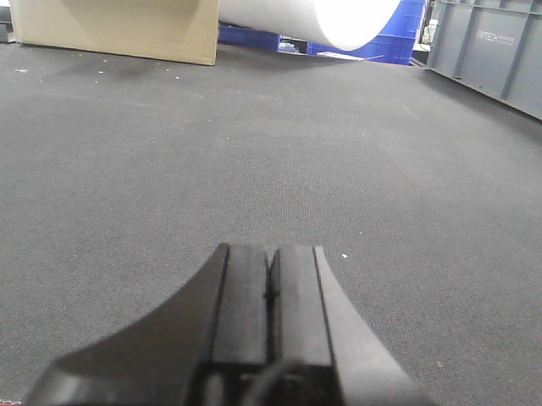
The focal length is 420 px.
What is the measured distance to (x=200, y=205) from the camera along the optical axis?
0.408 metres

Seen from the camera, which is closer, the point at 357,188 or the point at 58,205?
the point at 58,205

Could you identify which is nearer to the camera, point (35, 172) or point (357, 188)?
point (35, 172)

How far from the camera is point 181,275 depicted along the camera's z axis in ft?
1.023

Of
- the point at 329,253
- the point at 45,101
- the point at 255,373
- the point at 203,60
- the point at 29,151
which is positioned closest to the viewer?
the point at 255,373

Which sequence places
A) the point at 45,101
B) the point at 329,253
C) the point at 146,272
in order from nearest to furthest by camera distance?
the point at 146,272, the point at 329,253, the point at 45,101

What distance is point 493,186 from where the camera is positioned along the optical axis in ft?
1.760

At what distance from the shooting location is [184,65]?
981 millimetres

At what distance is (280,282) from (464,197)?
0.465m

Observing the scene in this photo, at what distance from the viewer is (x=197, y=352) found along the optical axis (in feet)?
0.213

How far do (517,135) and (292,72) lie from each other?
52.3 centimetres

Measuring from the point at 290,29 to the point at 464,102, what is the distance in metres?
0.493

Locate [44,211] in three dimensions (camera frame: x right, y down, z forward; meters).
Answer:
(-0.191, 0.025, 0.371)

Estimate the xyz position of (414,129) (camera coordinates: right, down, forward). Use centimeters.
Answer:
(26.4, -9.3, 72.4)

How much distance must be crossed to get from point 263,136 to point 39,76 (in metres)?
0.462

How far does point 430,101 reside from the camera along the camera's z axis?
3.038 feet

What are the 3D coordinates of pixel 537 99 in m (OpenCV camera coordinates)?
(0.559, -0.171, 0.854)

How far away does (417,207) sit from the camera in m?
0.457

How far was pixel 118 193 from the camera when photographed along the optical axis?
0.413 metres

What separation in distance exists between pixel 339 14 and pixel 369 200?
0.805 metres

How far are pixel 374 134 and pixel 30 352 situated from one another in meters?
0.566

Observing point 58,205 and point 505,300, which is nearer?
point 505,300

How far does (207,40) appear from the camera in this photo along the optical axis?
98.9 cm
